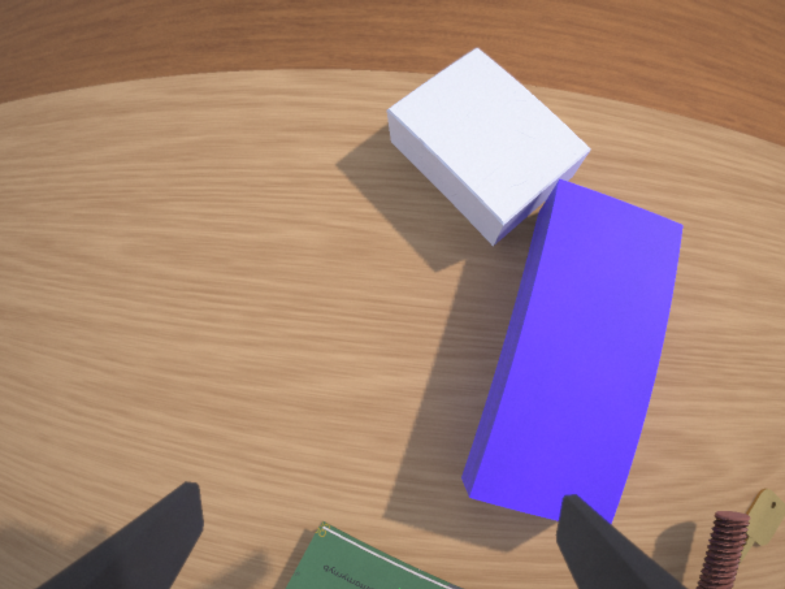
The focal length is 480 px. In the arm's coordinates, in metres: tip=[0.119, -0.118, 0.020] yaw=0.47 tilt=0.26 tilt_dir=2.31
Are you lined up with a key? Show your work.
Key: pixel (763, 519)
Where the gripper would land: (402, 449)
Offset right in the picture ≈ 0.203 m
Offset up in the picture ≈ -0.049 m
Picture right, in the arm's axes = (cos(yaw), sin(yaw)) = (cos(0.47), sin(0.47)) = (0.892, 0.453)
Picture up, in the arm's axes = (-sin(yaw), cos(yaw)) = (-0.453, 0.892)
Move = offset right × picture right + offset up × picture up = 0.203 × (0.892, 0.453) + (-0.049) × (-0.453, 0.892) = (0.203, 0.048) m
New position = tip + move = (0.119, -0.118) + (0.203, 0.048) = (0.322, -0.070) m
Length of the move = √(0.203² + 0.048²) = 0.209 m
Lined up (within 0.02 m)? 0.209 ≥ 0.02, so no
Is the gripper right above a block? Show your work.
Block: pixel (577, 356)
Where the gripper would land: (402, 449)
Offset right in the picture ≈ 0.069 m
Offset up in the picture ≈ 0.041 m
Picture right, in the arm's axes = (cos(yaw), sin(yaw)) = (cos(0.47), sin(0.47)) = (0.892, 0.453)
Picture up, in the arm's axes = (-sin(yaw), cos(yaw)) = (-0.453, 0.892)
Move = offset right × picture right + offset up × picture up = 0.069 × (0.892, 0.453) + 0.041 × (-0.453, 0.892) = (0.043, 0.068) m
New position = tip + move = (0.119, -0.118) + (0.043, 0.068) = (0.162, -0.050) m
Length of the move = √(0.043² + 0.068²) = 0.080 m
Lined up (within 0.02 m)? 0.080 ≥ 0.02, so no
